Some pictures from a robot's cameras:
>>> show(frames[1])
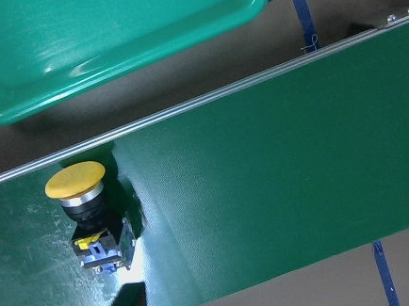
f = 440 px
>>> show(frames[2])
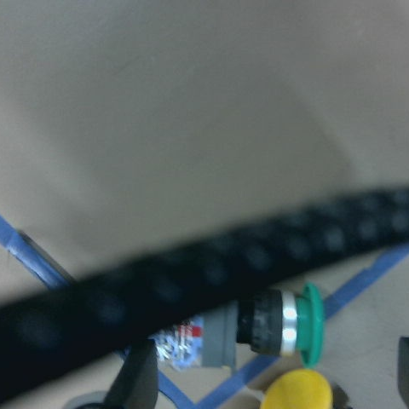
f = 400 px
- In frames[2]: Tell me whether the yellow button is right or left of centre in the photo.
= right
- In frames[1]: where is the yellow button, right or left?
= left
